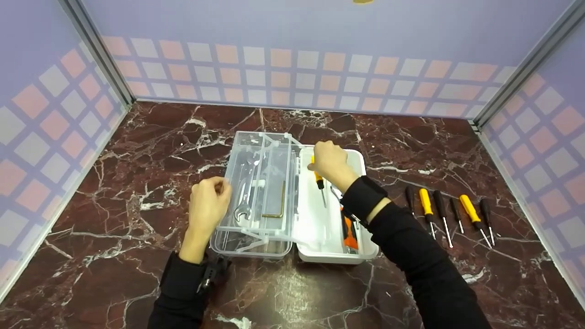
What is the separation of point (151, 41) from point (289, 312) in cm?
77.2

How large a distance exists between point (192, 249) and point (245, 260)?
15.5 cm

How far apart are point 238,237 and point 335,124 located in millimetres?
453

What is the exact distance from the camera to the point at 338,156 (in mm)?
454

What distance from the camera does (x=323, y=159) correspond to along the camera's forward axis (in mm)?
451

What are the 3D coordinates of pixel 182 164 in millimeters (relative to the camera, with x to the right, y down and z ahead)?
(-298, -13, 634)

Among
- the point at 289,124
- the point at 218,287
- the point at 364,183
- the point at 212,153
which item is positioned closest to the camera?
the point at 364,183

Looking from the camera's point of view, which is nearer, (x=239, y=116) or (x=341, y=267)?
(x=341, y=267)

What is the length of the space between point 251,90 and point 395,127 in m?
0.483

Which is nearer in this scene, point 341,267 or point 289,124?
point 341,267

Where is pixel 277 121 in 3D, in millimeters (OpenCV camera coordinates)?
(-55, -150, 756)

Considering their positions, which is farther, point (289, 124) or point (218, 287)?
point (289, 124)

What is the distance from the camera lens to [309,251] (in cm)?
44.3

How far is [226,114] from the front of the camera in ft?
2.488

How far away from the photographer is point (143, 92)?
0.795m

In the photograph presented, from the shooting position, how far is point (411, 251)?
0.342m

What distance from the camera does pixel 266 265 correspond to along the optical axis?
0.495 meters

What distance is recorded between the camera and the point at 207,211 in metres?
0.389

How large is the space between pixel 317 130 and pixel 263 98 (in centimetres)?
22.0

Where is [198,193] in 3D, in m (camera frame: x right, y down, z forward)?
(-0.161, 0.041, 0.399)

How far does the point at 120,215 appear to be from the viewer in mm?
540

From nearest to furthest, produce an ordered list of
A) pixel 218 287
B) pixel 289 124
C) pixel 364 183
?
pixel 364 183
pixel 218 287
pixel 289 124

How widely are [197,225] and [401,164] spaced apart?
559 mm
